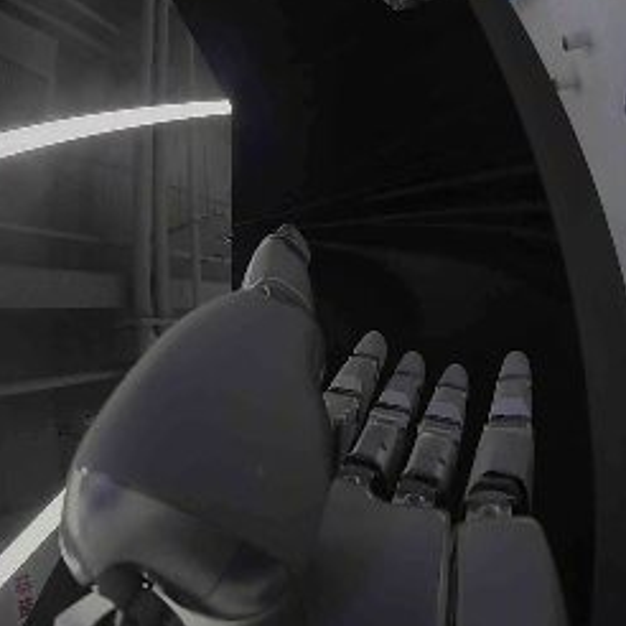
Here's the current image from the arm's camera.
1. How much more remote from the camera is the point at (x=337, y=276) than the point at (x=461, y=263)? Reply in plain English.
Behind the point at (x=461, y=263), at a greater camera distance, sits the point at (x=337, y=276), by 22 centimetres.
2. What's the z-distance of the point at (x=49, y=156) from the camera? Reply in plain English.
The photo places the point at (x=49, y=156) at a depth of 183 centimetres.
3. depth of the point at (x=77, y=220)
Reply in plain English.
The z-distance from the camera to the point at (x=77, y=220) is 206 centimetres.
